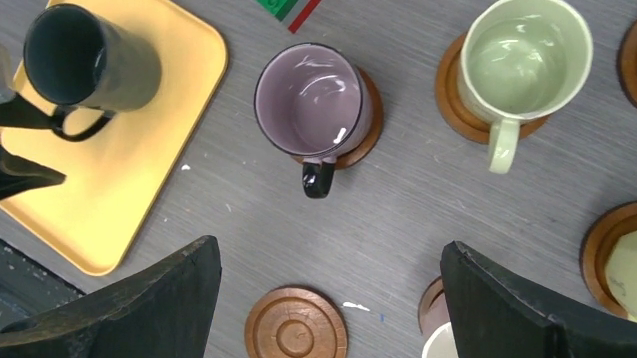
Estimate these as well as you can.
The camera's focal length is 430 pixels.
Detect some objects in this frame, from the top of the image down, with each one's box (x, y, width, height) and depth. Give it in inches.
- dark green mug: [23, 4, 138, 138], 16.7 in
- brown wooden coaster: [435, 34, 114, 110], 15.6 in
- purple mug: [255, 43, 119, 155], 16.6 in
- brown wooden coaster: [294, 68, 90, 102], 16.3 in
- brown wooden coaster: [418, 277, 26, 57], 16.1 in

